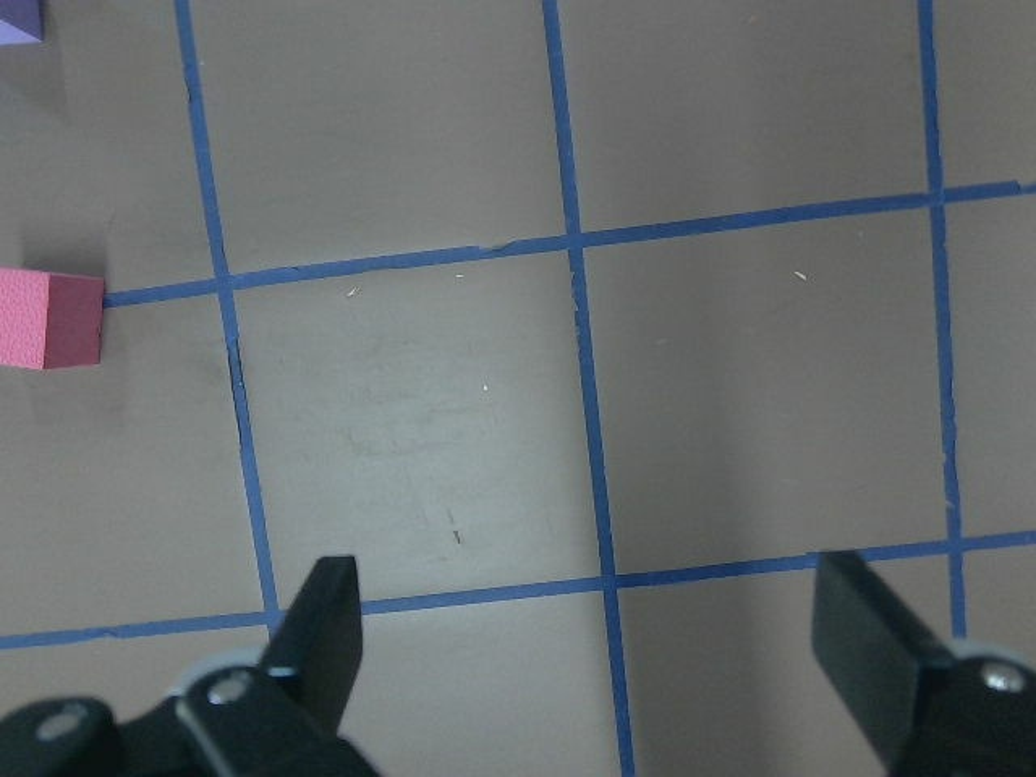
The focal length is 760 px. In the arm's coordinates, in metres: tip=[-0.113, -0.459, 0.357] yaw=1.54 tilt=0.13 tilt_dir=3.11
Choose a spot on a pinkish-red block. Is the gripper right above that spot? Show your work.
Pinkish-red block: at (49, 321)
Going straight down, the gripper lands at: (560, 399)
Offset right in the image ~ -0.314 m
Offset up in the image ~ 0.057 m
Image right, in the arm's axes = (cos(yaw), sin(yaw)) = (cos(1.54), sin(1.54)) = (0.031, 1.000)
Image up, in the arm's axes = (-sin(yaw), cos(yaw)) = (-1.000, 0.031)
Move = offset right * image right + offset up * image up = -0.314 * (0.031, 1.000) + 0.057 * (-1.000, 0.031) = (-0.067, -0.312) m
New position = tip + move = (-0.113, -0.459) + (-0.067, -0.312) = (-0.180, -0.771) m
Distance to move = sqrt((-0.067)**2 + (-0.312)**2) = 0.319 m
Lined up (within 0.02 m)? 0.319 >= 0.02, so no
